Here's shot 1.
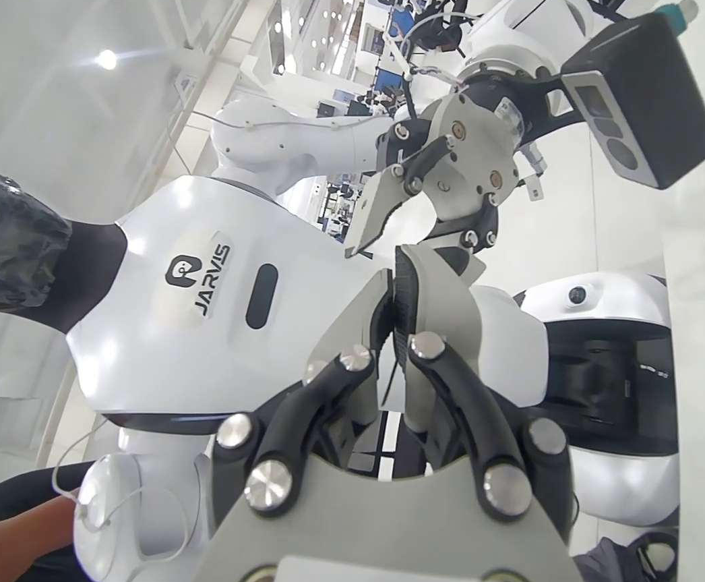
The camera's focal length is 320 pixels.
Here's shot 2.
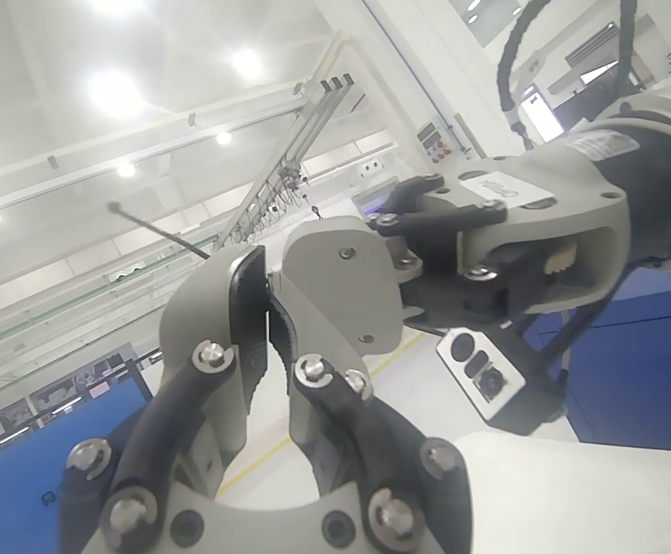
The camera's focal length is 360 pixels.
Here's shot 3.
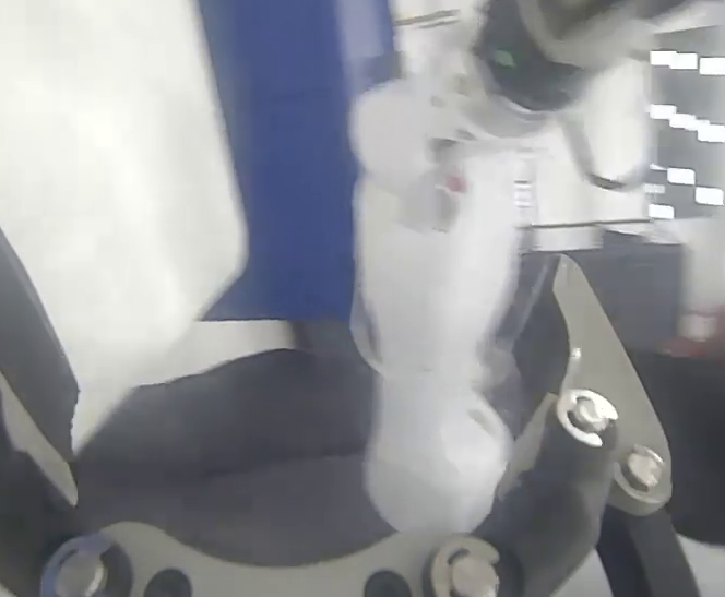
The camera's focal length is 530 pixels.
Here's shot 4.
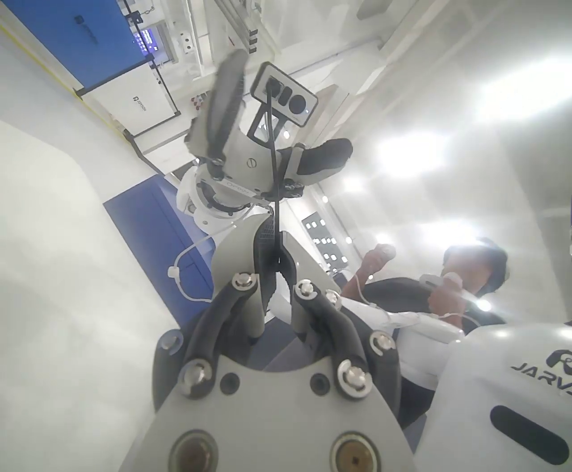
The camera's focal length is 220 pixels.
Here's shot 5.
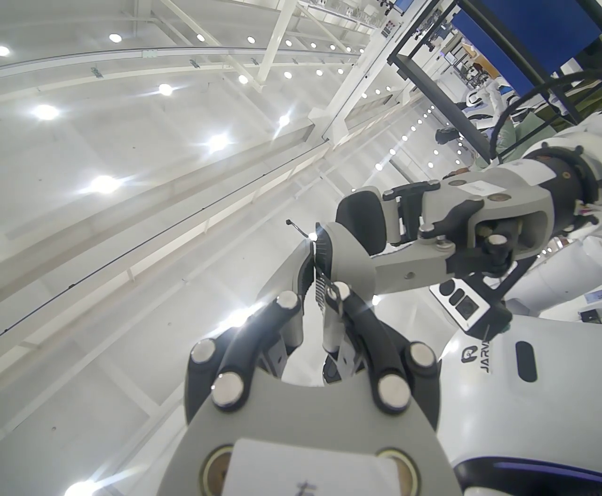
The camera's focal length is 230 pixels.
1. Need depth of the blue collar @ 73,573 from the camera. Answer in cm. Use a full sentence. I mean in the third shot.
Seen from the camera, the blue collar @ 73,573 lies at a depth of 5.8 cm.
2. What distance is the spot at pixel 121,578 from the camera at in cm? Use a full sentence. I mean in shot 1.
The distance between the lens and the spot at pixel 121,578 is 31.6 cm.
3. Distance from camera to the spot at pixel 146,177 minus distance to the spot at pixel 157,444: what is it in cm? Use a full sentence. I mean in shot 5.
Depth-wise, the spot at pixel 146,177 exceeds the spot at pixel 157,444 by 83.1 cm.
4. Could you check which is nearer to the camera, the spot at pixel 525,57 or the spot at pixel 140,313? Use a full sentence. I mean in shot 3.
In the depth comparison of the spot at pixel 525,57 and the spot at pixel 140,313, the closer one is the spot at pixel 525,57.
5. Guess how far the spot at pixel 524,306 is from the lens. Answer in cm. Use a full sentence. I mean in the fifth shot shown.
The z-distance from the camera to the spot at pixel 524,306 is 48.4 cm.
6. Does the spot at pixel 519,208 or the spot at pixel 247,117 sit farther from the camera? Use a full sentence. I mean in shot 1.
Between the spot at pixel 247,117 and the spot at pixel 519,208, the one that lies farther from the camera is the spot at pixel 519,208.
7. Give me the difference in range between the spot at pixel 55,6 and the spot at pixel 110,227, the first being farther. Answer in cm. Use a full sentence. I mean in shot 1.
Seen from the camera, the spot at pixel 55,6 lies further off than the spot at pixel 110,227 by about 198.3 cm.
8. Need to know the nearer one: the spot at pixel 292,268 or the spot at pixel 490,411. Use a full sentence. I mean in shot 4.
Weighing the spot at pixel 292,268 against the spot at pixel 490,411 for camera distance, the nearer is the spot at pixel 292,268.
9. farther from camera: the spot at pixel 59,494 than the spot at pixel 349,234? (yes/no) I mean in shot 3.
no
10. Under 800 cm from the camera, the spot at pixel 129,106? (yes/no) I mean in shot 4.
yes
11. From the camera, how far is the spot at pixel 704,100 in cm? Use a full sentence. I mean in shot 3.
The spot at pixel 704,100 sits 557.0 cm from the camera.
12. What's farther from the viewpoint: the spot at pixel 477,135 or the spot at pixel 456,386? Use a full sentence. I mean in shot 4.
Checking the spot at pixel 477,135 against the spot at pixel 456,386, the farther from the camera turns out to be the spot at pixel 477,135.
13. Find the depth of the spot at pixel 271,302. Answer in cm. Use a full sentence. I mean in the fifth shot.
From where the picture was taken, the spot at pixel 271,302 is about 8.8 cm away.
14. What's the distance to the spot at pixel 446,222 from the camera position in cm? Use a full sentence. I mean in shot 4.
As far as I can tell, the spot at pixel 446,222 is 436.7 cm from the camera.
